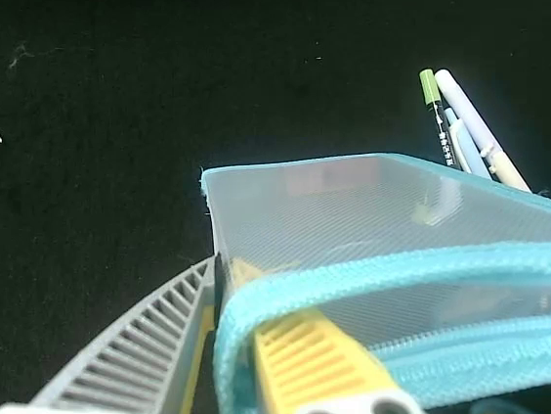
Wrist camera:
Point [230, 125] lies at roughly 31.3 cm from the camera.
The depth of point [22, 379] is 26.7 cm.
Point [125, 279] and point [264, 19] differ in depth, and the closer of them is point [125, 279].
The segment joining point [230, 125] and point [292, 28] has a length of 8.9 cm.
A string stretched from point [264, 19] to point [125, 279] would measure 21.2 cm.
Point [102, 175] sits 30.2 cm from the camera.
